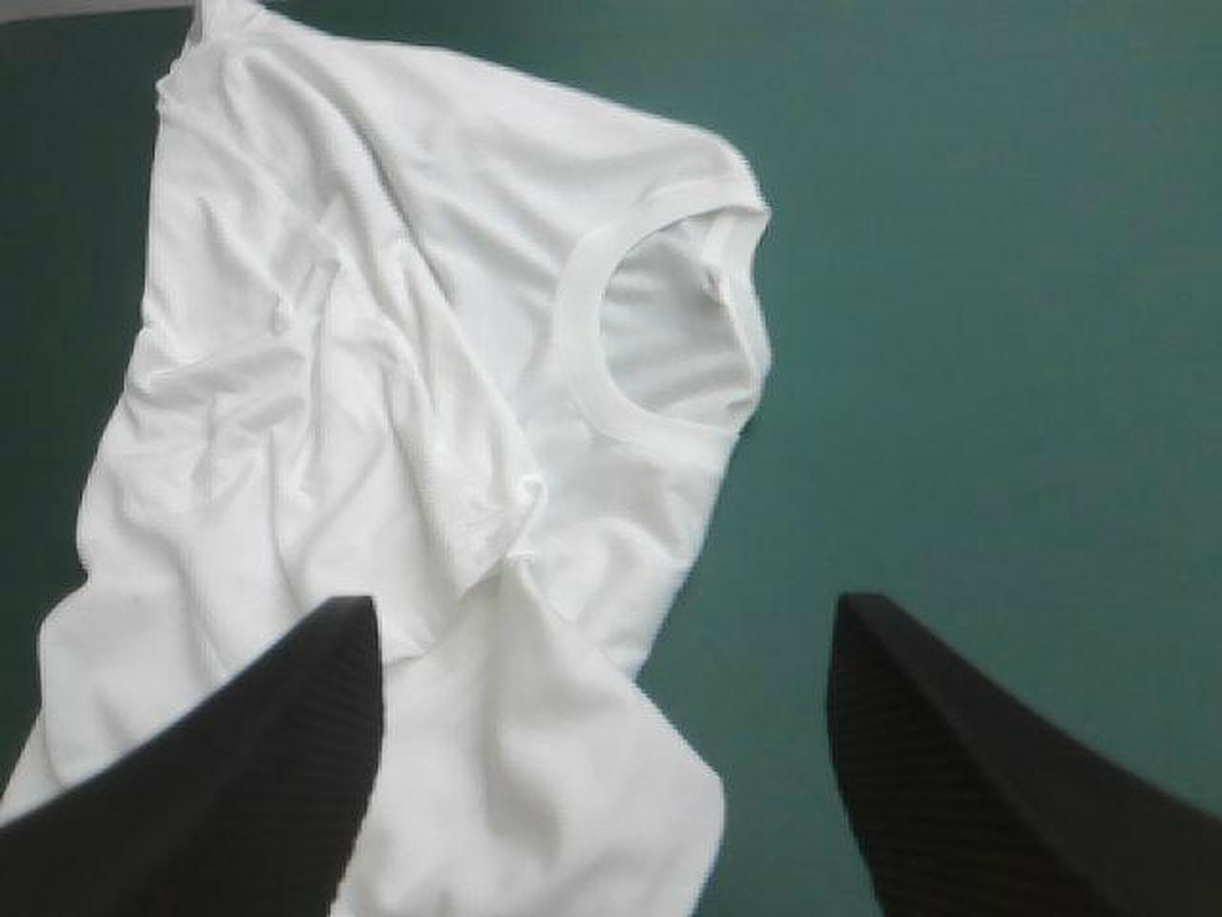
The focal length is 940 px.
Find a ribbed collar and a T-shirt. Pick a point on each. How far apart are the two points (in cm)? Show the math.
Ribbed collar: pixel (579, 325), depth ≈ 47.4 cm
T-shirt: pixel (363, 383), depth ≈ 45.8 cm
Offset across the image ≈ 10.8 cm
Depth offset = 47.4 - 45.8 = 1.6 cm
Distance = √(offset across the image² + depth offset²) = √(10.8² + 1.6²) = 10.9 cm
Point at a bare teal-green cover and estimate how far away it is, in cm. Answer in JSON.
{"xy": [993, 289], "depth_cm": 48.2}
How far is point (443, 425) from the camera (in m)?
0.444
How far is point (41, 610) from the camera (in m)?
0.412
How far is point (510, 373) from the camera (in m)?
0.464
